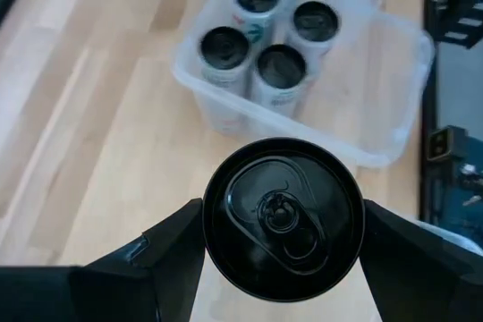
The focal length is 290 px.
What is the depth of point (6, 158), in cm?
41.6
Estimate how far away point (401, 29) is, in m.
0.342
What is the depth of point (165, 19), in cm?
50.8
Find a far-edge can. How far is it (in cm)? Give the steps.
Location: (279, 72)
Opposite edges: (267, 108), (291, 47)
Apparent size = √((291 - 267)² + (108 - 47)²) = 66 px
True size ≈ 6.9 cm
Depth = focal length · true size / apparent size = 290 · 6.9 / 66 = 30.3 cm
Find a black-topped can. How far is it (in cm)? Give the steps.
Location: (283, 202)
Opposite edges: (283, 138), (283, 300)
Apparent size = 300 - 138 = 162 px
True size ≈ 5.5 cm
Depth = focal length · true size / apparent size = 290 · 5.5 / 162 = 9.8 cm
